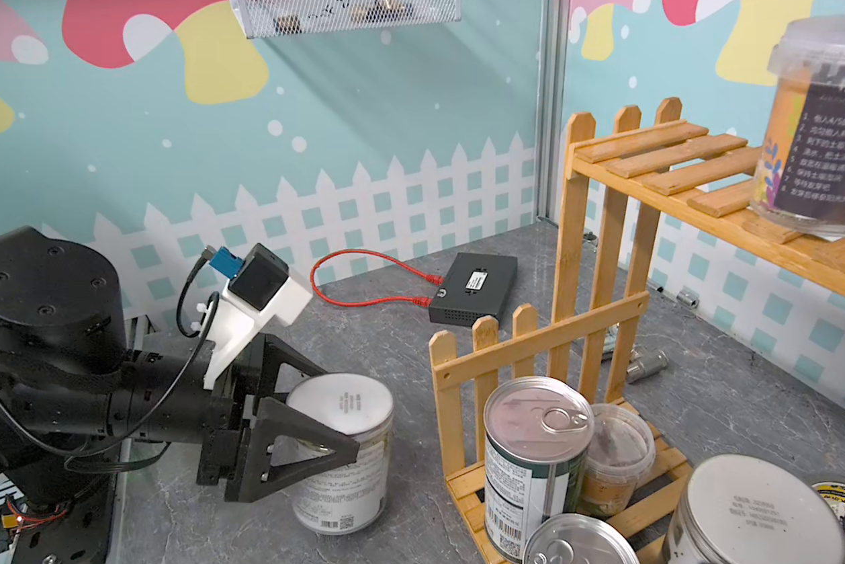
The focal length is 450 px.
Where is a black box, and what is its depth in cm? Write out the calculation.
Location: (474, 292)
Edge pixels: (440, 286), (509, 293)
Apparent size = sqrt((509 - 440)**2 + (293 - 286)**2) = 69 px
Actual size ~ 10.3 cm
Distance from the camera = focal length * actual size / apparent size = 450 * 10.3 / 69 = 67.2 cm
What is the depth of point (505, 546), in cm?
35.1
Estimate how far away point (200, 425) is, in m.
0.30
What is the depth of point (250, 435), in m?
0.29
